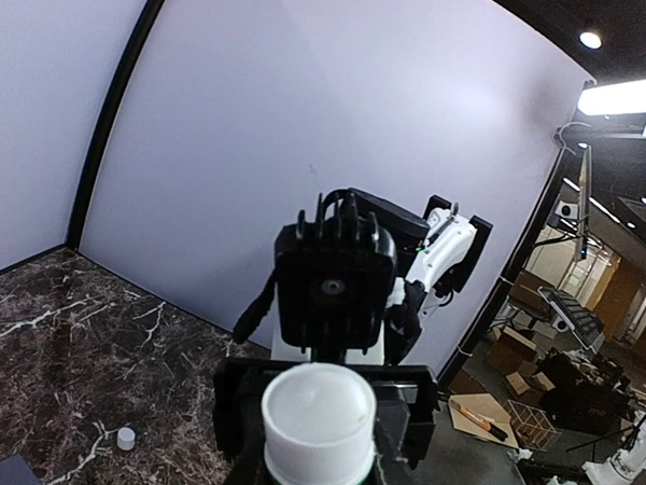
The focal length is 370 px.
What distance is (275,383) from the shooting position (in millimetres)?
69

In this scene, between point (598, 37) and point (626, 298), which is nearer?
point (598, 37)

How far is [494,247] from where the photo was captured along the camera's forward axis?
789 mm

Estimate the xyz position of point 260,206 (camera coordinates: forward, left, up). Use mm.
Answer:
(788, 136, 78)

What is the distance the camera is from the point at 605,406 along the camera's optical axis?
270.2 centimetres

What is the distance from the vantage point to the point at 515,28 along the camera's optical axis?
0.665 m

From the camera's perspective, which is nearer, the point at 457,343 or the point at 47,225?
the point at 47,225

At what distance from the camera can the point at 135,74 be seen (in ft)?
2.393

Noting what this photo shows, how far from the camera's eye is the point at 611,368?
279.2 cm

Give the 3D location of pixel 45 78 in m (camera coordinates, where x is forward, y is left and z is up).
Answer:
(0.498, 0.507, 0.302)

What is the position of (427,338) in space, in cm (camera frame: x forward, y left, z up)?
(84.9, -25.4, -23.2)

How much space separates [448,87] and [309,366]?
2.561ft

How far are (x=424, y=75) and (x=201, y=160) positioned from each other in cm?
51.5

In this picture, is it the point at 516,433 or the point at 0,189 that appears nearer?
the point at 0,189

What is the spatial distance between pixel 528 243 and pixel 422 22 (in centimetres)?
55.0

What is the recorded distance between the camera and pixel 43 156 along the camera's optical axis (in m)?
0.592

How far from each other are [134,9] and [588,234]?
1.063 metres

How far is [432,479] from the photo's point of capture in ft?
1.901

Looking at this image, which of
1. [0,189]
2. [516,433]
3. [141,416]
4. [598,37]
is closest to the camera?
[141,416]

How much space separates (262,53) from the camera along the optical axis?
27.99 inches

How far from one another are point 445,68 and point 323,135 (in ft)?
0.996

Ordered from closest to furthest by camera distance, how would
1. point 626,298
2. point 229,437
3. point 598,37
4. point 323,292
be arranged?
1. point 323,292
2. point 229,437
3. point 598,37
4. point 626,298

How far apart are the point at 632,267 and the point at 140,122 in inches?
235.18
